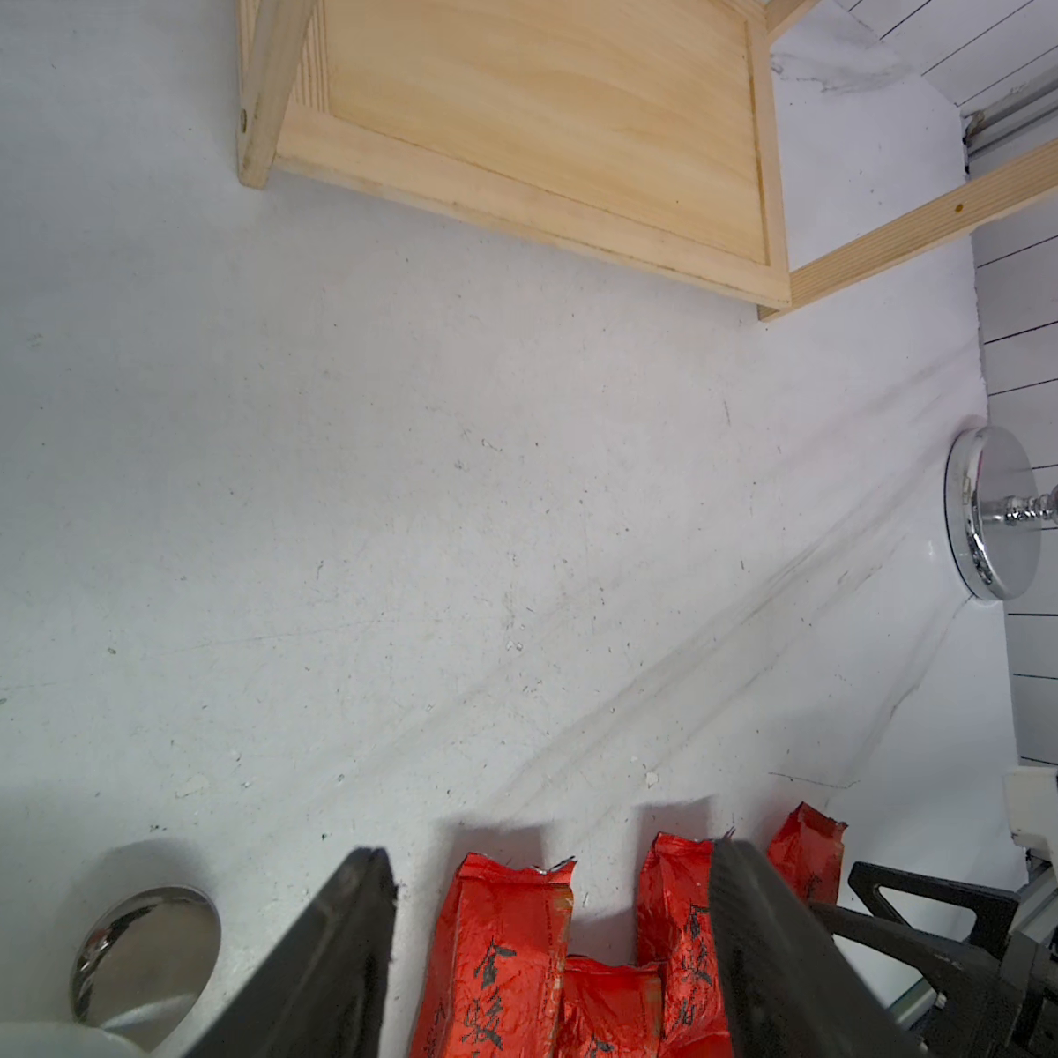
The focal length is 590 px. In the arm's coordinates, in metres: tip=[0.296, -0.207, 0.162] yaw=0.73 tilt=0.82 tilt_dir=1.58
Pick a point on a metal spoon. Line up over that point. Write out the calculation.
Metal spoon: pixel (145, 949)
Spot straight below the gripper: (301, 723)
Offset right in the image: about -0.045 m
Offset up in the image: about -0.050 m
Image right, in the arm's axes = (cos(yaw), sin(yaw)) = (cos(0.73), sin(0.73)) = (0.745, 0.667)
Image up, in the arm's axes = (-sin(yaw), cos(yaw)) = (-0.667, 0.745)
Move = offset right * image right + offset up * image up = -0.045 * (0.745, 0.667) + (-0.050) * (-0.667, 0.745) = (0.000, -0.067) m
Goal = tip + move = (0.296, -0.207) + (0.000, -0.067) = (0.296, -0.274) m
Length of the move = sqrt(0.000^2 + (-0.067)^2) = 0.067 m
Lined up to begin with (within 0.02 m)? 0.067 >= 0.02, so no
